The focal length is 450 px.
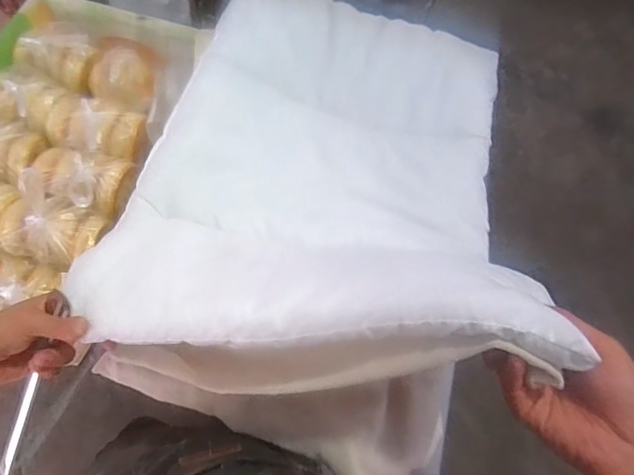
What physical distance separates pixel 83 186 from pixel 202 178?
7.35 inches

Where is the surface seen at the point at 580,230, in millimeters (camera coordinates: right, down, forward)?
(925, -33, 1734)

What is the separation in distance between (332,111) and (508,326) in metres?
0.509

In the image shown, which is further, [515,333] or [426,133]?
[426,133]

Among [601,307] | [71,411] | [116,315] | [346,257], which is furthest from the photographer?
[601,307]

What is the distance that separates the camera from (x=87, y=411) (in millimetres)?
1364

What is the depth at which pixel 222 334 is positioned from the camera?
401mm

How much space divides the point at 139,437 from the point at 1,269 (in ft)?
1.097

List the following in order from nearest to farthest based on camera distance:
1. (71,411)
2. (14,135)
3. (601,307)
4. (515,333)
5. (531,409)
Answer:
(515,333) < (531,409) < (14,135) < (71,411) < (601,307)

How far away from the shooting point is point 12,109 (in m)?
0.710

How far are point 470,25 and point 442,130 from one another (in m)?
1.619

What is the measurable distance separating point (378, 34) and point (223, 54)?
26.5 centimetres

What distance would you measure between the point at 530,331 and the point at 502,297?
0.030 meters

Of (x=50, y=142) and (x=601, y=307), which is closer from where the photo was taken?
(x=50, y=142)

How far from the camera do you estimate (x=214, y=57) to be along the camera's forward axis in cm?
72.7

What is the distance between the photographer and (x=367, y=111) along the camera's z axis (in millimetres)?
762

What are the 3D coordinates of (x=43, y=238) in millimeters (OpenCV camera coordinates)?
(-401, 2, 618)

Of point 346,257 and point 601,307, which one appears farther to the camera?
point 601,307

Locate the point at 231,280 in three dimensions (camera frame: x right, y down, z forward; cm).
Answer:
(-8.6, 4.2, 44.1)

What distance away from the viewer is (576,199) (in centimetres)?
175.9

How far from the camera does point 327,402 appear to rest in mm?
545

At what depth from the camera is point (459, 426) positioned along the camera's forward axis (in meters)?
1.449

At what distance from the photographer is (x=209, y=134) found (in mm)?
678
